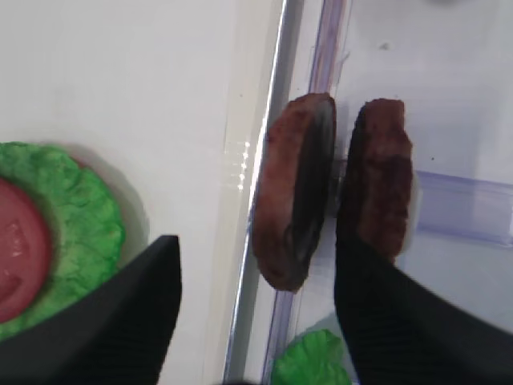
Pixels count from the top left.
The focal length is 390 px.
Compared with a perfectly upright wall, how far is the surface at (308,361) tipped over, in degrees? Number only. 74
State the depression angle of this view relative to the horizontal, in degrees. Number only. 81
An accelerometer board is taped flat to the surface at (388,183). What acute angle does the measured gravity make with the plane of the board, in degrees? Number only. 79
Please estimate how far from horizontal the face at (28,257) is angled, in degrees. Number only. 5
